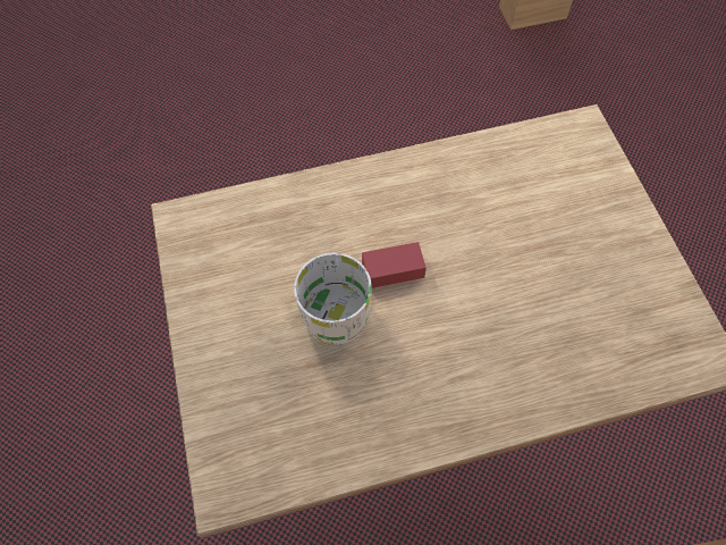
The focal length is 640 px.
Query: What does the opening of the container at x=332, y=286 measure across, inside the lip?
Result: 0.103 metres
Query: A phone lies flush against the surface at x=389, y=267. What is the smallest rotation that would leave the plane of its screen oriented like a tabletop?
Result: 0°
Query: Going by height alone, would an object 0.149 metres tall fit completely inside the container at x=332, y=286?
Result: nope
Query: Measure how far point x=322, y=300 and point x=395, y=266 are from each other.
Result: 0.124 metres
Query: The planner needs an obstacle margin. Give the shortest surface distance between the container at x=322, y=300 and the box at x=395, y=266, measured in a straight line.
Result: 0.014 metres
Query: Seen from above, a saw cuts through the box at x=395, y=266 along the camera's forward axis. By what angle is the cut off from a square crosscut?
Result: 12°
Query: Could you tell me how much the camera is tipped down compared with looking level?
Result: 63°
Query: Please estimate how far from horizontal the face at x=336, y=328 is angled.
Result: 89°
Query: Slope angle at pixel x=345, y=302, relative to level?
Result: 0°
